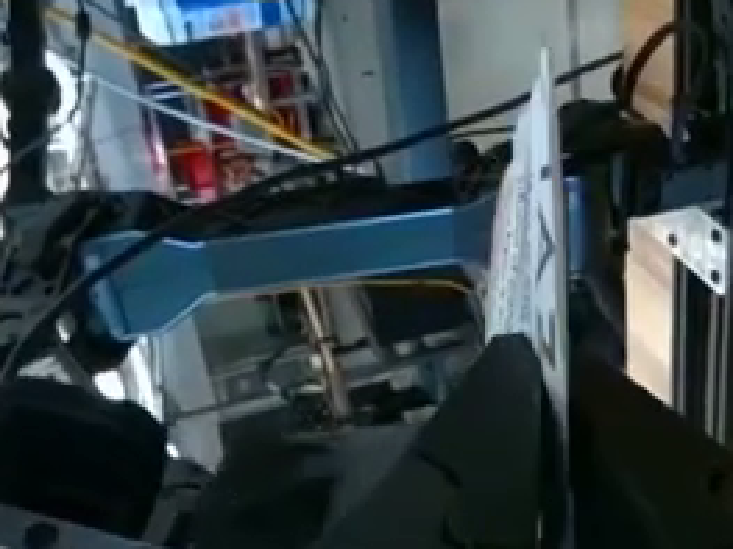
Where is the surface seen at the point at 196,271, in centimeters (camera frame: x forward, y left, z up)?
(50.1, 9.0, 0.2)

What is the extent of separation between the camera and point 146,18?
1108 mm

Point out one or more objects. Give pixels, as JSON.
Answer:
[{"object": "thin strip", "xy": [528, 271]}]

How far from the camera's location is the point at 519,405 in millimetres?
86

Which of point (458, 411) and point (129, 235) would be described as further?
point (129, 235)

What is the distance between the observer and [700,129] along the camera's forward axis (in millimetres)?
508

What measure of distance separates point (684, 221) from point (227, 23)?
0.706m

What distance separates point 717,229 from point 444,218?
0.585 feet

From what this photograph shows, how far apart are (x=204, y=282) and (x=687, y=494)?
45.2 centimetres

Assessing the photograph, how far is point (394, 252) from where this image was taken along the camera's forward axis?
504 millimetres

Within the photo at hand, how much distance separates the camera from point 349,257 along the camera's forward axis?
1.656 feet

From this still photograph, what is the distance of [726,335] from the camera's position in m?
0.571

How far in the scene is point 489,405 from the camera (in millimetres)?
86

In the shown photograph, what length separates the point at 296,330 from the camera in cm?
499.8

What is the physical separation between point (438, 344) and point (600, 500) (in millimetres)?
4654

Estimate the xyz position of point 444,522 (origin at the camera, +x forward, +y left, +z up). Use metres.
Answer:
(0.065, -0.006, -0.017)
